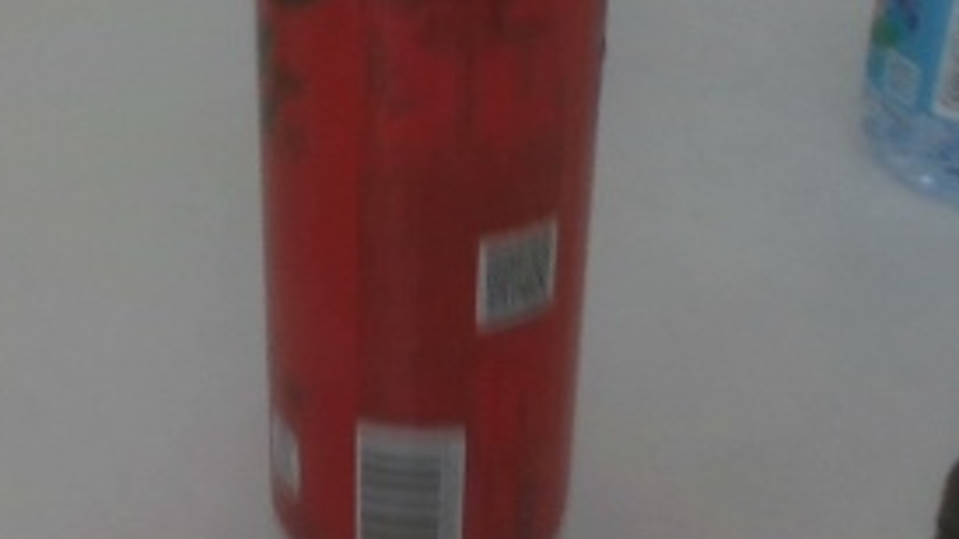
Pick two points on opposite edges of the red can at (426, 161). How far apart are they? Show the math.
True span ≈ 5.3 cm
Edges: (264, 161), (589, 161)
Span in the image = 589 - 264 = 325 px
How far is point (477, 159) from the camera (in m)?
0.241
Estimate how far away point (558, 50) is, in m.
0.237
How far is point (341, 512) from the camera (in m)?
0.281
